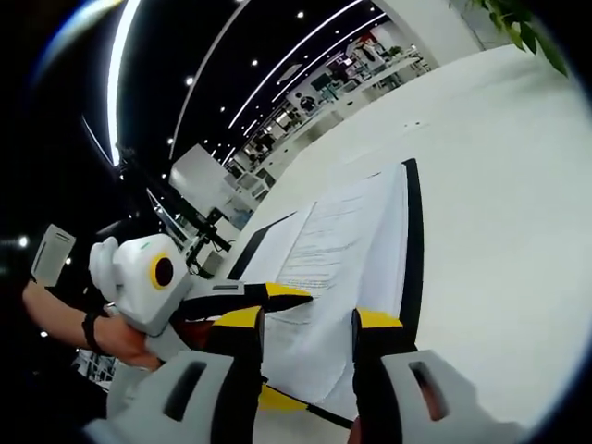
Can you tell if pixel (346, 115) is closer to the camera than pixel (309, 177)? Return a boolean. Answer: false
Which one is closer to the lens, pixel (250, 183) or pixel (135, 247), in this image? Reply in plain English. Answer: In this photo, of pixel (250, 183) and pixel (135, 247), the one closer to the camera is pixel (135, 247).
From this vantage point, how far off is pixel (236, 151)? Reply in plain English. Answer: In camera coordinates, pixel (236, 151) has a depth of 527.2 cm.
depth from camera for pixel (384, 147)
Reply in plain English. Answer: From the look of it, pixel (384, 147) is 34.5 cm from the camera.
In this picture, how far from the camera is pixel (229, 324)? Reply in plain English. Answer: Pixel (229, 324) is at a depth of 8.0 cm.
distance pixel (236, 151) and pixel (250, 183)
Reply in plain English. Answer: A string stretched from pixel (236, 151) to pixel (250, 183) would measure 266.8 cm.
